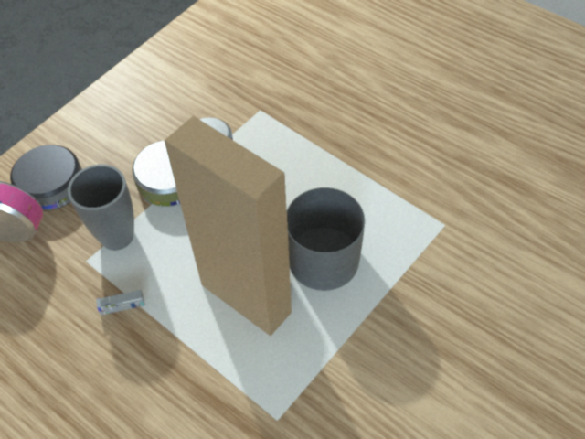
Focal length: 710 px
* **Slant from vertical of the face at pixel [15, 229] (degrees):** 0°
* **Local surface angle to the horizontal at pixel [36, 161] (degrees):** 0°
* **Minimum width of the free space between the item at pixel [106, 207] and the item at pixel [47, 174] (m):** 0.054 metres
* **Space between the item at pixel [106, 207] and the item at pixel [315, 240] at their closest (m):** 0.178 metres
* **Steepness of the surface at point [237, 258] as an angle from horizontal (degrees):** 90°
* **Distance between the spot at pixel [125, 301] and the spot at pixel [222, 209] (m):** 0.229 metres
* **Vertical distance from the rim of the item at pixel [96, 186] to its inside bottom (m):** 0.097 metres
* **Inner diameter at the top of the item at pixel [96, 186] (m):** 0.057 metres
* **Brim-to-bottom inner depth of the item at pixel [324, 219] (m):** 0.078 metres
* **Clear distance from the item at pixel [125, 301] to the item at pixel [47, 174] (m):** 0.153 metres
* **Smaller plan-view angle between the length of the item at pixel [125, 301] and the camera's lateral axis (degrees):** 13°
